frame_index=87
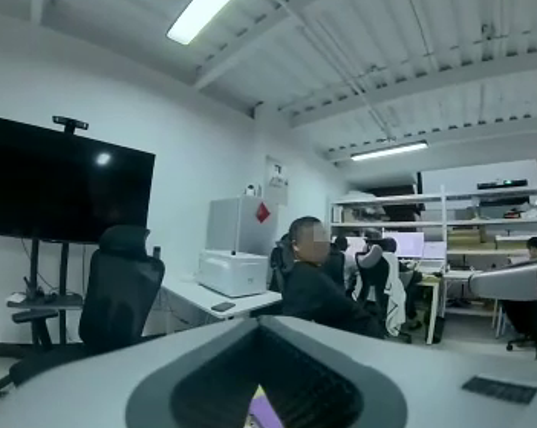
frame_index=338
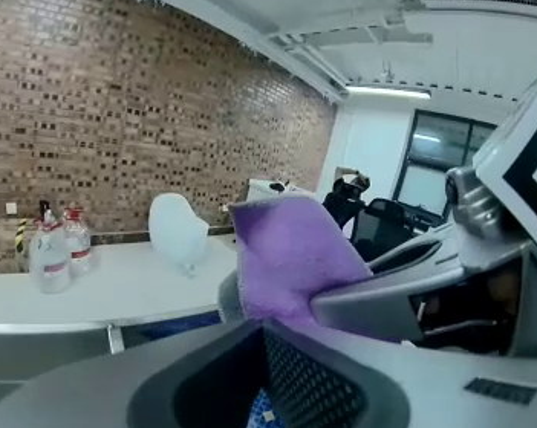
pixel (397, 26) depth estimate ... 1.69m
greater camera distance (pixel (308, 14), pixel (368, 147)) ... pixel (368, 147)
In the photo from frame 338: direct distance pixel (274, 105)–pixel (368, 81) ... 2.17m
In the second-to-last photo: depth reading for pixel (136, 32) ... 2.00m
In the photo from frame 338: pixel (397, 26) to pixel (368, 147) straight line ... 3.00m
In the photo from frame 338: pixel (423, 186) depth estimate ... 4.04m
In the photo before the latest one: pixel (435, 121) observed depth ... 3.64m
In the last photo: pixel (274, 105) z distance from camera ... 3.54m
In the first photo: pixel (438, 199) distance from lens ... 4.01m
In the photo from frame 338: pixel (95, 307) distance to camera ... 1.64m
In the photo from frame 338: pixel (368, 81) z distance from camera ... 4.03m
